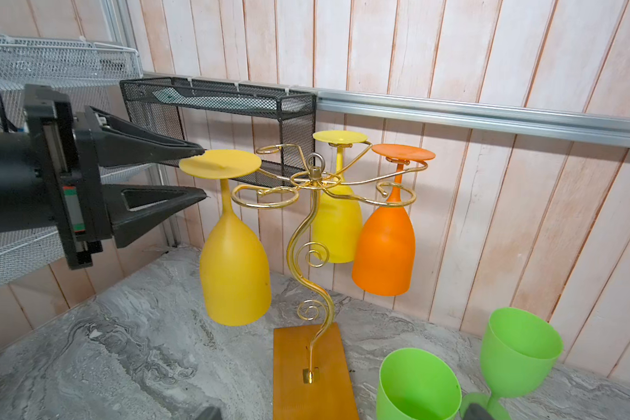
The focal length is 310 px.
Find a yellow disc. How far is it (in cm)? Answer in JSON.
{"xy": [226, 163], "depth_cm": 29.8}
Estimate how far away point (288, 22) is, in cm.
53.6
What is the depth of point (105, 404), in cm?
46.2
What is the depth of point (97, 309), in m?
0.627
